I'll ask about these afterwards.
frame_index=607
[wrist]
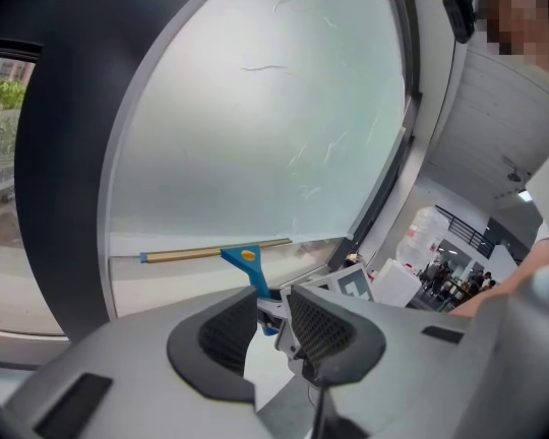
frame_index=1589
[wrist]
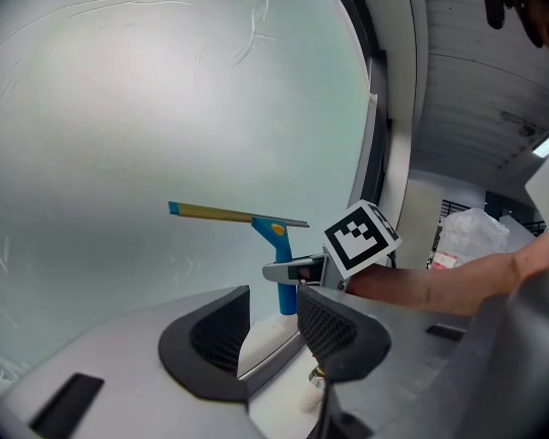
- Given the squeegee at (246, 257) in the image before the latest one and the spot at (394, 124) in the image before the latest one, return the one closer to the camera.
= squeegee at (246, 257) in the image before the latest one
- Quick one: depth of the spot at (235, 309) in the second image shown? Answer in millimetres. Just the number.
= 79
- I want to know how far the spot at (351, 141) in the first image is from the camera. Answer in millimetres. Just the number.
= 540
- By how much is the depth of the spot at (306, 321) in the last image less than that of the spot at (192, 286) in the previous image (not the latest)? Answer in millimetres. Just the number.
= 480
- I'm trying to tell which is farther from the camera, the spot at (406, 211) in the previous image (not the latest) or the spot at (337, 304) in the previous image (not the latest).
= spot at (406, 211) in the previous image (not the latest)
